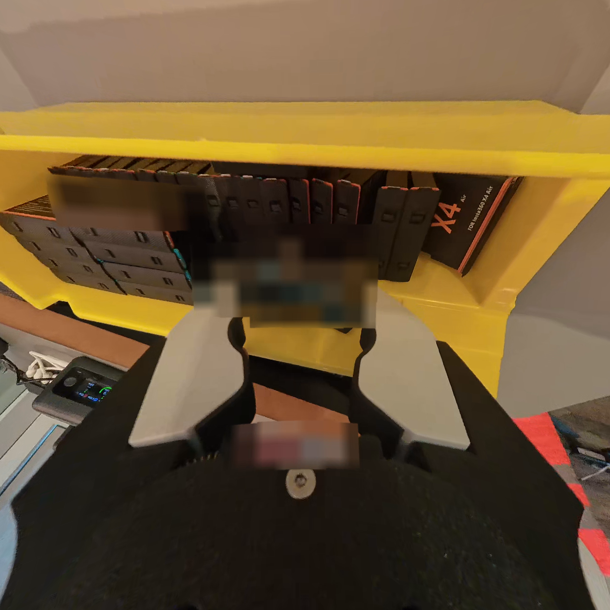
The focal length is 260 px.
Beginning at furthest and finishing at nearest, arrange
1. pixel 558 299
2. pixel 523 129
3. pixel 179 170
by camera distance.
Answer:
pixel 558 299 > pixel 179 170 > pixel 523 129

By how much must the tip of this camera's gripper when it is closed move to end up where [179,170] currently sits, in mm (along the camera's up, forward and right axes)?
(66, 0, -70)

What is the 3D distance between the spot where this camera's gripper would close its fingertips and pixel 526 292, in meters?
0.167

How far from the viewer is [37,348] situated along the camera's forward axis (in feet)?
1.012

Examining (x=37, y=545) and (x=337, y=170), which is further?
(x=337, y=170)

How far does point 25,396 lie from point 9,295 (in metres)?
3.840

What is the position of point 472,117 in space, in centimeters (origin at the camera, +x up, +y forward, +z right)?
(6.1, 8.3, 5.5)

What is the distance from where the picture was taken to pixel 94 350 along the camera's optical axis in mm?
280

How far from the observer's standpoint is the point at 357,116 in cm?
9.4

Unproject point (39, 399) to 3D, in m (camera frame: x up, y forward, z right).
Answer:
(-0.092, 0.250, -0.260)

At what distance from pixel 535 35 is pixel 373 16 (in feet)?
0.209

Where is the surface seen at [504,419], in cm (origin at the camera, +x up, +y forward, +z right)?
(-2.9, 6.5, 5.1)

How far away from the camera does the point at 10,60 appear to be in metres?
0.158

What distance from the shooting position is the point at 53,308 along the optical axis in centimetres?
31.9

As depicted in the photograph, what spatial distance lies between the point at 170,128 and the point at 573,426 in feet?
7.542

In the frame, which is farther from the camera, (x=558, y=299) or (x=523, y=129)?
(x=558, y=299)

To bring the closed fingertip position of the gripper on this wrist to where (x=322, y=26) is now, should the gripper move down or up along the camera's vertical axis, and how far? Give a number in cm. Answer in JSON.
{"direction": "up", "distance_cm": 11.4}

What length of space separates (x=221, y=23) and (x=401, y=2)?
0.081 meters

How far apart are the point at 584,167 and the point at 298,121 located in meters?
0.076

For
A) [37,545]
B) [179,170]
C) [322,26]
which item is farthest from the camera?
[179,170]

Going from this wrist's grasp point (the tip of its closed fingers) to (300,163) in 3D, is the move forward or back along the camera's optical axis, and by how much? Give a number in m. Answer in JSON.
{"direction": "back", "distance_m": 0.084}

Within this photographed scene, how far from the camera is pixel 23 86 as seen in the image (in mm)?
168

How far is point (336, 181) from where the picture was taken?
0.125m

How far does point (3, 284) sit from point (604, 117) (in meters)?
0.542

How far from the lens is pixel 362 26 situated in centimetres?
11.0

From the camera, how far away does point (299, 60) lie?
0.124 m
